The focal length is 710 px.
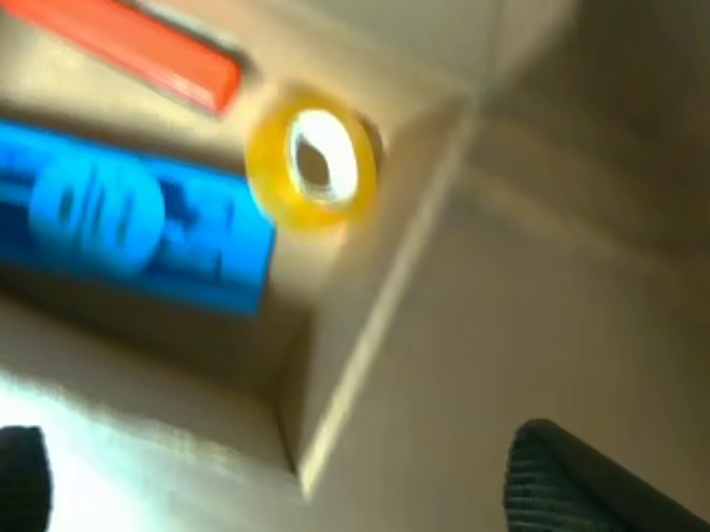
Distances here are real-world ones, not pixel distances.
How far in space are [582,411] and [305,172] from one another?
0.175 meters

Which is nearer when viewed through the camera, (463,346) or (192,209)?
(192,209)

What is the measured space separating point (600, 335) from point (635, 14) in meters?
0.152

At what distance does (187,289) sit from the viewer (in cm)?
28.8

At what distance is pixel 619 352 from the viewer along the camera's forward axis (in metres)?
0.348

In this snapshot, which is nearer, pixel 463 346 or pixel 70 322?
pixel 70 322

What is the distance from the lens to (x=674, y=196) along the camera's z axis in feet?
1.142

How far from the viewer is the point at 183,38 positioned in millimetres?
263

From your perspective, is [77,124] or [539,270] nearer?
[77,124]

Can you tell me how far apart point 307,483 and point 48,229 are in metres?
0.142

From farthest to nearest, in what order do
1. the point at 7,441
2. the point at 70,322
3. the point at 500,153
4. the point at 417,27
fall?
the point at 500,153
the point at 70,322
the point at 417,27
the point at 7,441

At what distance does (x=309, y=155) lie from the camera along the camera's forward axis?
0.287 m

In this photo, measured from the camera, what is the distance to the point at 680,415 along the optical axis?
14.02 inches

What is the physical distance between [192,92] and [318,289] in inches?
4.10

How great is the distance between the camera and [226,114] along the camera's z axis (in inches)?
11.99

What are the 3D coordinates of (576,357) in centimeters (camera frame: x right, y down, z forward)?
(10.1, 4.2, 34.4)

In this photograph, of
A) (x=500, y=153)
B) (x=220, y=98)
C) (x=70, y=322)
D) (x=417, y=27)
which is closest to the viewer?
(x=417, y=27)

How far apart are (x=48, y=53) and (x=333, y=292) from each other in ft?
0.529

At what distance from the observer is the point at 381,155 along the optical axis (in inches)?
12.42

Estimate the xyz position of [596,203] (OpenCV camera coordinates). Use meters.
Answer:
(0.111, -0.030, 0.341)

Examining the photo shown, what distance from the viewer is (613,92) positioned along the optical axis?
0.339 m

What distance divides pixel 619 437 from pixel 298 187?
0.642ft

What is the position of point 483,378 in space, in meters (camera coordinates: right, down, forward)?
(0.057, 0.051, 0.337)
